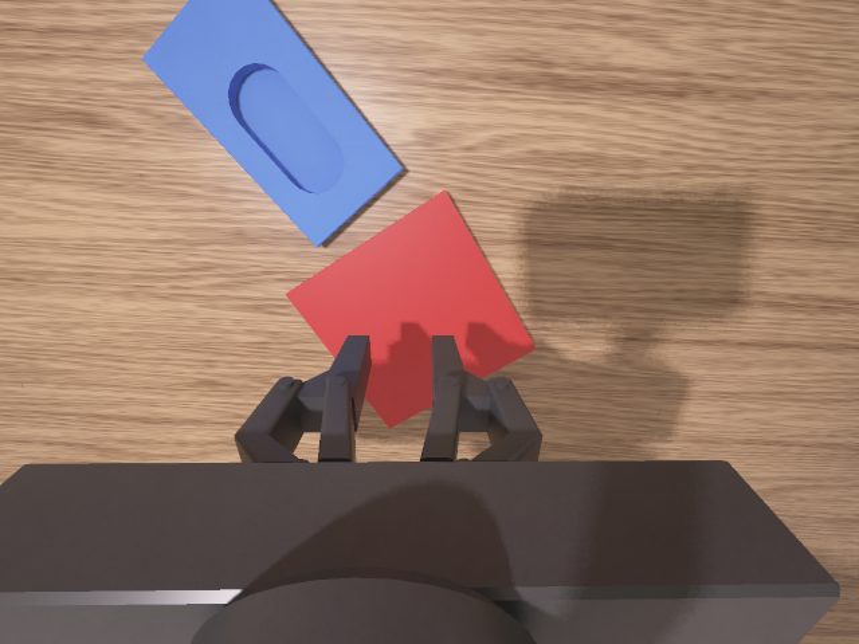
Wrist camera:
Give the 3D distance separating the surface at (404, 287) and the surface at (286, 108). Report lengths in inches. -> 4
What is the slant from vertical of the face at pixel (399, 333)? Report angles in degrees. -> 90
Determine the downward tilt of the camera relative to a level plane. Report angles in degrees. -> 71
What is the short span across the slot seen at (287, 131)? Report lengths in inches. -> 1
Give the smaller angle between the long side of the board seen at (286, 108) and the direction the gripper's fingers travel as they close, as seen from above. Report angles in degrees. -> 50
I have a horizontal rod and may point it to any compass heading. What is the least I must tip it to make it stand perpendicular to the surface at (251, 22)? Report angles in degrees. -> 90
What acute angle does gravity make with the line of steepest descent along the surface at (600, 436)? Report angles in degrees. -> 90
